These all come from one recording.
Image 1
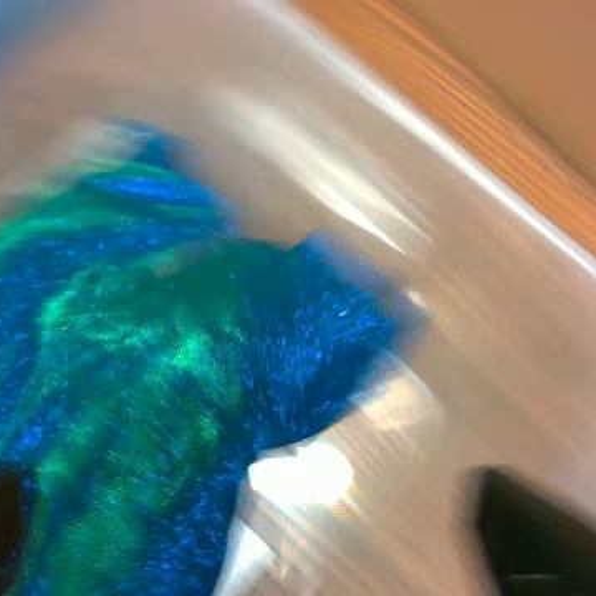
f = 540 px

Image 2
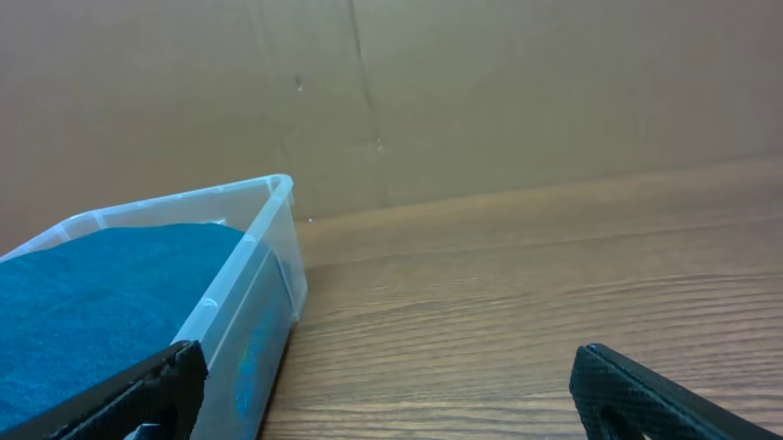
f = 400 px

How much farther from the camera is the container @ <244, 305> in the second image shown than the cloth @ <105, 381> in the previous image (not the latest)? 5.8 centimeters
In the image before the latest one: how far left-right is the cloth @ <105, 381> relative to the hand Left: 6.1 centimeters
